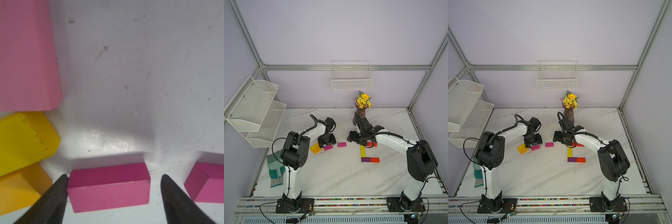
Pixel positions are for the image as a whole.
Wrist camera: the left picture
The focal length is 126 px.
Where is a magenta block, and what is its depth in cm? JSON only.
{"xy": [108, 186], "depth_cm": 8.8}
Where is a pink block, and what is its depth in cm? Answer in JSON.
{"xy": [14, 54], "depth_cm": 5.3}
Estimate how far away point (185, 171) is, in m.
0.110
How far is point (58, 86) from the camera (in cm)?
7.0
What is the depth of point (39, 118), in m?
0.076
